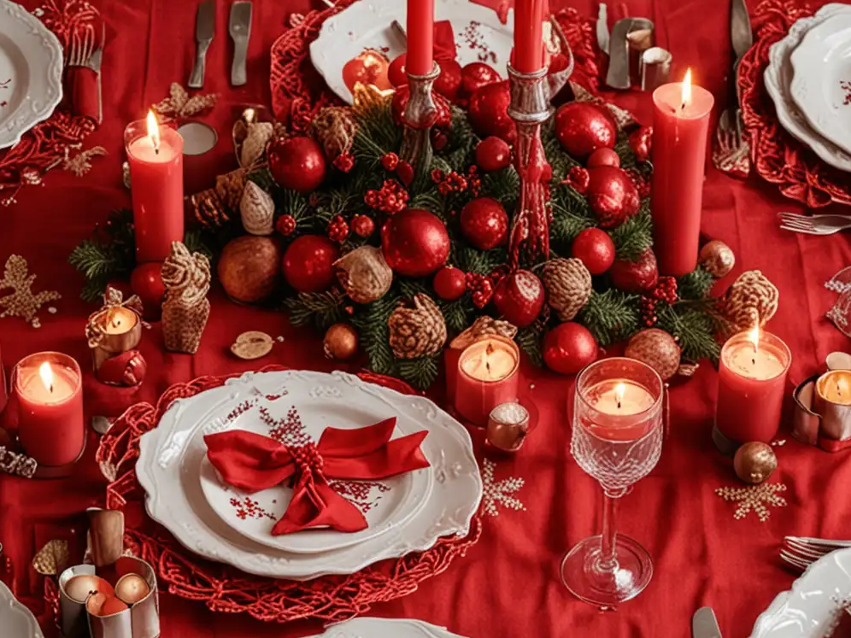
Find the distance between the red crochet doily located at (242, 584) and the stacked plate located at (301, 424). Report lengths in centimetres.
18
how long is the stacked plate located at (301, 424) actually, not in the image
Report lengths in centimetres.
27
